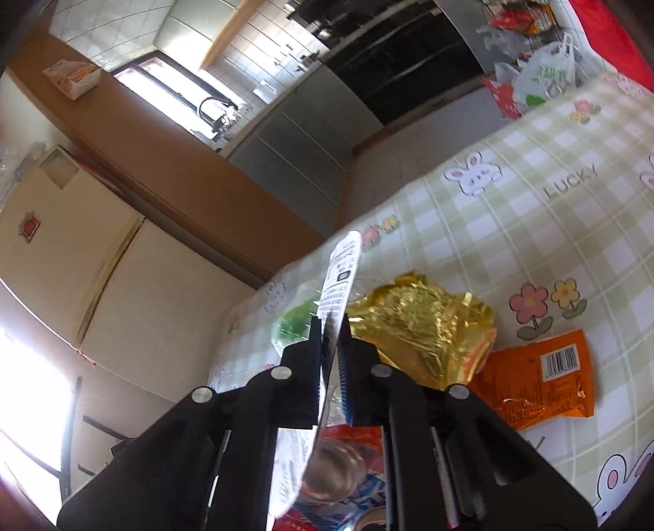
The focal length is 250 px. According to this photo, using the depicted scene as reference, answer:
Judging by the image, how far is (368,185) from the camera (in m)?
1.546

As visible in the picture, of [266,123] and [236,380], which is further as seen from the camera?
[266,123]

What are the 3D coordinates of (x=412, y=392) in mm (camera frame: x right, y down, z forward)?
(26, 40, 66)

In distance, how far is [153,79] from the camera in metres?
1.442

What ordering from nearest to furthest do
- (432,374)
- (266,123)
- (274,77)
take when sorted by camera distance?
1. (432,374)
2. (266,123)
3. (274,77)

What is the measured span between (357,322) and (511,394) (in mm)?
154

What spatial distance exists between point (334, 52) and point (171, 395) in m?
2.032

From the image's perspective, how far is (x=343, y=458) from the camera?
12.5 cm

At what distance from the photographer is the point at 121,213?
1.909 feet

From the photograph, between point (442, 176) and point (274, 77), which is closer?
point (442, 176)

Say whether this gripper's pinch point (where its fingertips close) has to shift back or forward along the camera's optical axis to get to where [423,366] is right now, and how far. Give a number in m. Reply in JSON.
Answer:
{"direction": "forward", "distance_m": 0.037}

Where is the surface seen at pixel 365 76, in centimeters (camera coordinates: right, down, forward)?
(26.6, -130.9, 140.8)

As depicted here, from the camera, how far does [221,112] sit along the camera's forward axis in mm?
1709

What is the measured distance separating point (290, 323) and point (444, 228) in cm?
23.8

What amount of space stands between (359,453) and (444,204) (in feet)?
1.085

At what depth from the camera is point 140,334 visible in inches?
21.67

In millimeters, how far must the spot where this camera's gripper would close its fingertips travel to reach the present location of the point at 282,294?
422

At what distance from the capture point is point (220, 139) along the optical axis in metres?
1.675

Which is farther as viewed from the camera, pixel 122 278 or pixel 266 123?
pixel 266 123

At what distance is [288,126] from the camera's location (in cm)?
138.7

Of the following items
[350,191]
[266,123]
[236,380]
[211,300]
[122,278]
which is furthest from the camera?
[350,191]

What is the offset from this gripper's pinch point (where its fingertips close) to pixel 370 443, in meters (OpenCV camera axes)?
(0.027, 0.082, 0.001)

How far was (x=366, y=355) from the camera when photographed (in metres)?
0.092

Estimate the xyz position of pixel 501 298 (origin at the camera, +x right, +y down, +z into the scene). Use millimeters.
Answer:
(175, 37, 208)

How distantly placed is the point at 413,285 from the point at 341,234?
0.279 metres

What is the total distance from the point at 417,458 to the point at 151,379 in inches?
30.59

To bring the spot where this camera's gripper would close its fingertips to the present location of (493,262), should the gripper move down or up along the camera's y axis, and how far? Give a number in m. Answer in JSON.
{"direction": "up", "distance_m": 0.035}
